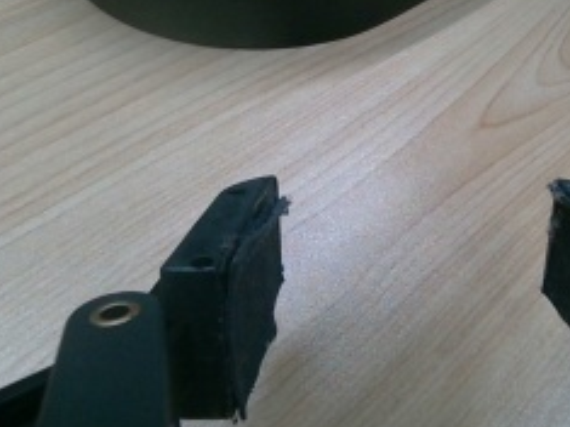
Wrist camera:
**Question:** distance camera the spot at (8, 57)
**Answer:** approximately 0.172 m

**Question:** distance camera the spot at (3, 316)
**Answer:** approximately 0.125 m

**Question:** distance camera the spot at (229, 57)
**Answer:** approximately 0.171 m

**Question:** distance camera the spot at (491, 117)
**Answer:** approximately 0.155 m

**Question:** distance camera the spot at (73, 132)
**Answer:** approximately 0.155 m

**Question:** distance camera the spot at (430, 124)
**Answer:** approximately 0.154 m

